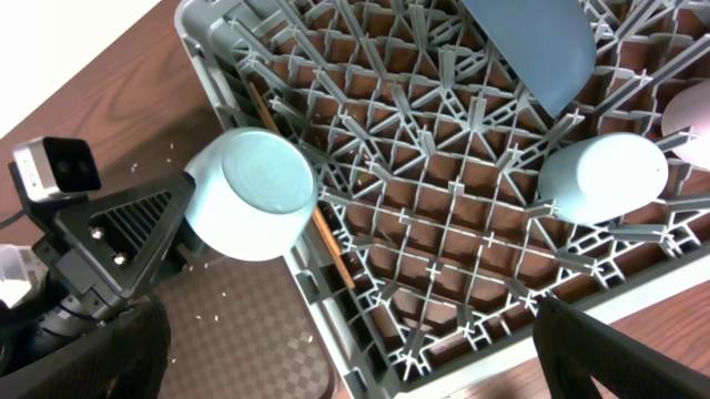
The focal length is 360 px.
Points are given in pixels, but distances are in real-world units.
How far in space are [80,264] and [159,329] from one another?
6.84 inches

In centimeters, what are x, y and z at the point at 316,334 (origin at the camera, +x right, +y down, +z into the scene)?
(-4.0, 15.8, 41.4)

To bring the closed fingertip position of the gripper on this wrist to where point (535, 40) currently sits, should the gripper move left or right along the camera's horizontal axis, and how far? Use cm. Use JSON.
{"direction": "right", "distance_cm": 11.0}

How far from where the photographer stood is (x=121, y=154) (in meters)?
0.524

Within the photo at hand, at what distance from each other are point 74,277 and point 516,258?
1.203 feet

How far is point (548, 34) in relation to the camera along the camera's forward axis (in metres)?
0.214

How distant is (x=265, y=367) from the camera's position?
1.406 feet

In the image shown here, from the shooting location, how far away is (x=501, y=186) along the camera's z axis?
36.9 cm

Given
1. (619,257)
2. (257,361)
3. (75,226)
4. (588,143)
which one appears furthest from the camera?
(257,361)

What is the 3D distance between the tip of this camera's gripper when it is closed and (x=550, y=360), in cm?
4.9

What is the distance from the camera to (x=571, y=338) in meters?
0.077

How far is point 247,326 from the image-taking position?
440 millimetres

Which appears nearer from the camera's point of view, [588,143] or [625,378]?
[625,378]

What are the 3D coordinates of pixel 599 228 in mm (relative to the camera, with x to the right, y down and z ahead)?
(231, 29, 333)

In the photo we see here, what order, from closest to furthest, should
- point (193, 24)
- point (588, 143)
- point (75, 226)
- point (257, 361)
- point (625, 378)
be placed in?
point (625, 378) < point (75, 226) < point (588, 143) < point (193, 24) < point (257, 361)

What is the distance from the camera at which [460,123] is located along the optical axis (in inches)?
14.93

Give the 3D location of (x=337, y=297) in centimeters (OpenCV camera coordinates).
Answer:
(-1.4, 10.3, 37.0)

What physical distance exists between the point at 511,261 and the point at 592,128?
151 millimetres

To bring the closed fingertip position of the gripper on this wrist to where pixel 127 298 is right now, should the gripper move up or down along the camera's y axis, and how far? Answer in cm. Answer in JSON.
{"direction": "down", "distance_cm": 2.8}

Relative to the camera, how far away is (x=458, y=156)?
0.372 meters

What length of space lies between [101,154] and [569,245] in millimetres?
625

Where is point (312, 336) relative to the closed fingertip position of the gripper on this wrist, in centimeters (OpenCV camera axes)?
(-4.5, 12.6, 32.2)

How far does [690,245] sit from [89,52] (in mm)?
787

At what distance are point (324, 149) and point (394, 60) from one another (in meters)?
0.131

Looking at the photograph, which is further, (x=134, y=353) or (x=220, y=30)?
(x=220, y=30)

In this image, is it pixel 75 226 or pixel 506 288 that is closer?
pixel 75 226

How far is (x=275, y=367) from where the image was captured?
426 mm
